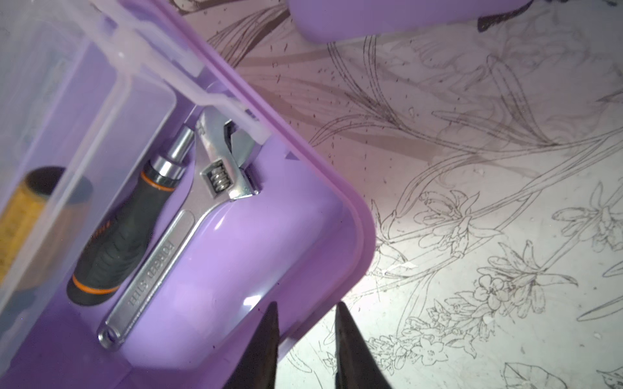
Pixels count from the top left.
> Range to the surface at column 370, row 202? Tell me briefly.
The camera is 6.0 in from the surface at column 370, row 202.
> Compute the depth of the surface at column 213, row 154 in camera coordinates. Tell me briefly.
The surface at column 213, row 154 sits about 5.9 in away.
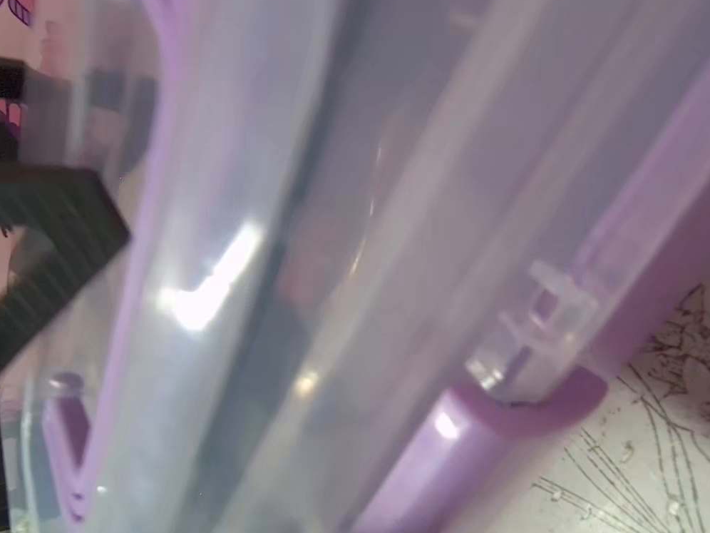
> Range to the surface at column 665, row 325? Tell me briefly.
The camera is 5.0 in from the surface at column 665, row 325.
> Compute the depth of the surface at column 691, row 426 in camera coordinates. Tell me briefly.
The surface at column 691, row 426 sits about 4.7 in away.
